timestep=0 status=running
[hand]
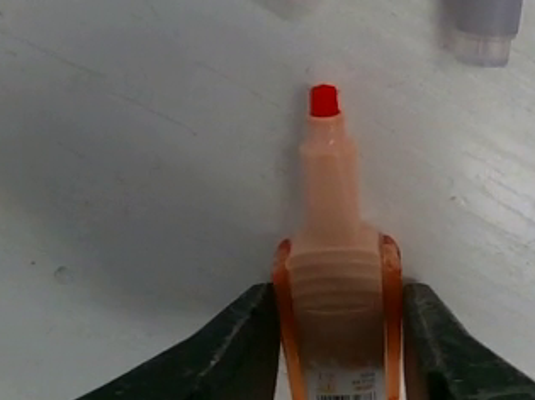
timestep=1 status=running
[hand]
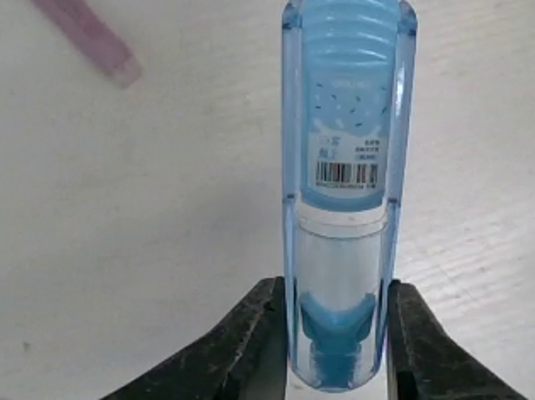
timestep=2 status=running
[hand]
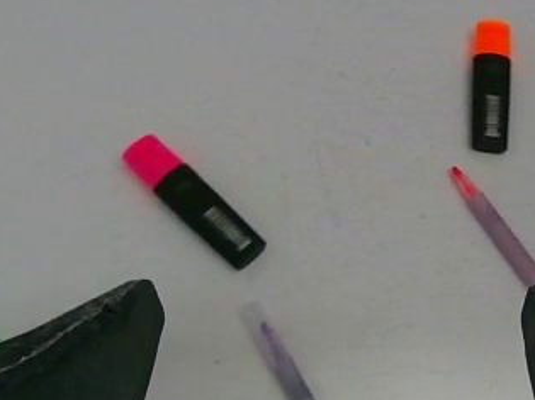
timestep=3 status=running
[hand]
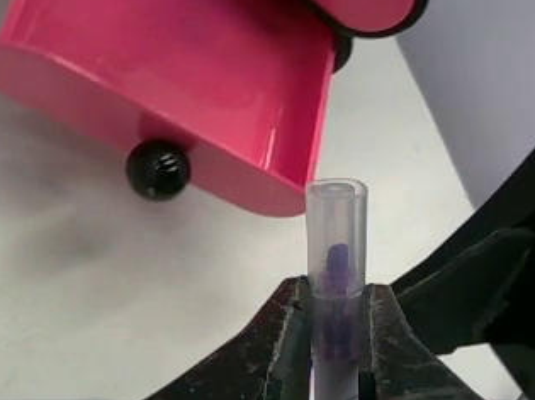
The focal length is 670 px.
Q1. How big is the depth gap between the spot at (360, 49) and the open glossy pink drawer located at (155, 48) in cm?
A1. 27.5 centimeters

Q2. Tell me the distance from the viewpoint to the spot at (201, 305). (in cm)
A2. 41.3 centimeters

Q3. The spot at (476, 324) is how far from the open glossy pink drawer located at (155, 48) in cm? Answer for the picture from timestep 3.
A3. 23.2 centimeters

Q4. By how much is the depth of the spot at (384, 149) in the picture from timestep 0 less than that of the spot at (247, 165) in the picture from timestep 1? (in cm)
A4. 10.4 centimeters

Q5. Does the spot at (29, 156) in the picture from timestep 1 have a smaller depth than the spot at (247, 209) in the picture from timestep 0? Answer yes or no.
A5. no

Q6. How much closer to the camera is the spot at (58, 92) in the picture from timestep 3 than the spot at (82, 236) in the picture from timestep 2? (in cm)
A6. 10.8 centimeters

